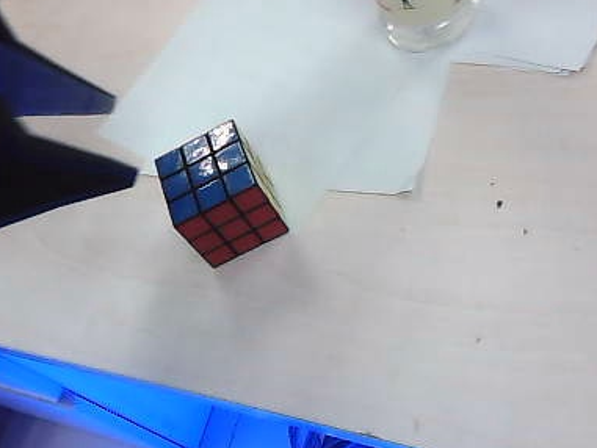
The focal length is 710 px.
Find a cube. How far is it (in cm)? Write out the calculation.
Location: (221, 201)
Edge pixels: (189, 139), (245, 251)
Size in the image = sqrt((245 - 189)^2 + (251 - 139)^2) = 125 px
Actual size ≈ 7.9 cm
Distance from the camera = focal length * actual size / size in the image = 710 * 7.9 / 125 = 44.9 cm
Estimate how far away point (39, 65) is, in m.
0.39
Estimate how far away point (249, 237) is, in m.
0.45
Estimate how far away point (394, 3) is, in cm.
45.5
